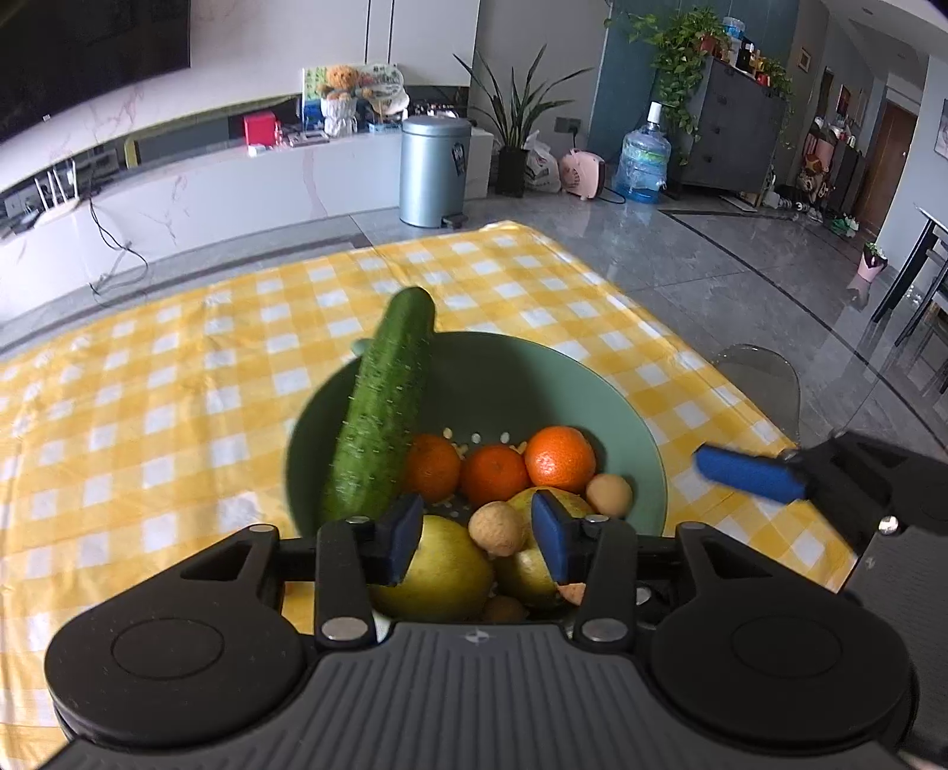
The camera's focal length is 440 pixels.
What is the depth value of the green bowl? 252 millimeters
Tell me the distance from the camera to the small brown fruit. 201 millimeters
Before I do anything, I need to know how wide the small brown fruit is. 25 millimeters
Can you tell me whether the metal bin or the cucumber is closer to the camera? The cucumber
